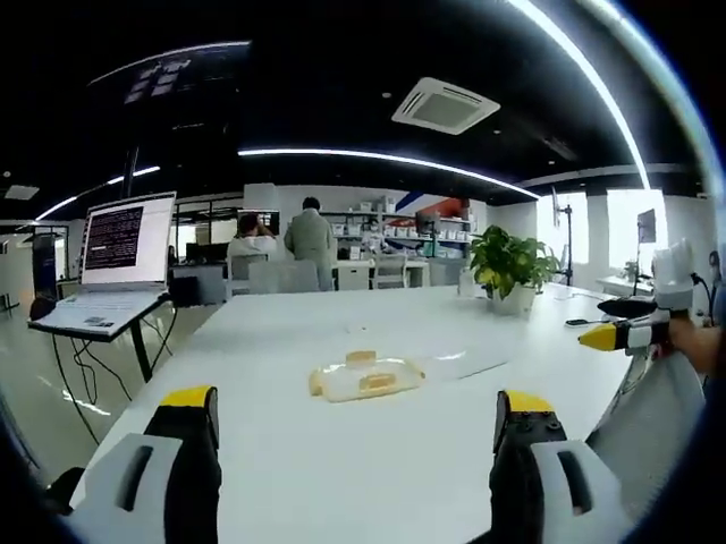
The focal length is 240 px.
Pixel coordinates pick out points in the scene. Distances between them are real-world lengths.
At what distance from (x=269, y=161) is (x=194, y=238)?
2.648m

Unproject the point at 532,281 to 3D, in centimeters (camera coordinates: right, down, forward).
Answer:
(65.4, 0.4, 73.4)

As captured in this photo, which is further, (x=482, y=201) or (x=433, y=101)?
(x=482, y=201)

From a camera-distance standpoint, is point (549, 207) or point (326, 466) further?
point (549, 207)

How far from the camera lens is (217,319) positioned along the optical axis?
74.2 centimetres

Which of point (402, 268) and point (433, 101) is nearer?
point (433, 101)

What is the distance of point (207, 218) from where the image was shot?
5.008 metres

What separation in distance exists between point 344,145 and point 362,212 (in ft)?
7.493

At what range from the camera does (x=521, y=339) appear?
0.548 meters

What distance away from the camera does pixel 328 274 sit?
271.9 cm

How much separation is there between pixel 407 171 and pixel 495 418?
6023 mm

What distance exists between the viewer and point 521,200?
5.718 m

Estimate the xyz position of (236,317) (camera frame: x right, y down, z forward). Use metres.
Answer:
(-0.437, 0.133, 0.772)

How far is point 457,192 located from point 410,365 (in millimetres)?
6984

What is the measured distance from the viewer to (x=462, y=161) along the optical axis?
427.0cm

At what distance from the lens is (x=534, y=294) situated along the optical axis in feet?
2.298

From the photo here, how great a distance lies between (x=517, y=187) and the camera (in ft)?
16.813

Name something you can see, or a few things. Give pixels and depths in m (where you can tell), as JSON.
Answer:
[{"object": "laptop", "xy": [119, 252]}, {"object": "large white table", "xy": [374, 455], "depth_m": 0.231}]
